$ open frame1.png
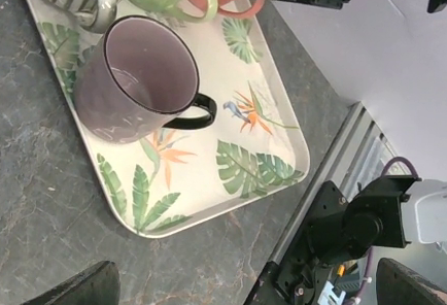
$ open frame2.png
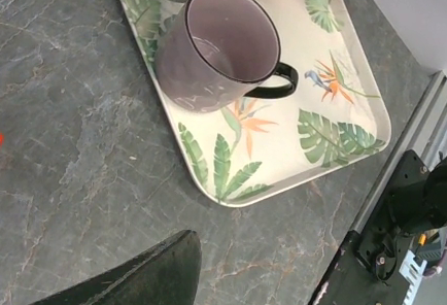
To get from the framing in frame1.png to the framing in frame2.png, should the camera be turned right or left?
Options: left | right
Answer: left
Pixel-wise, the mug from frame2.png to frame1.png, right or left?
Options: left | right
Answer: left
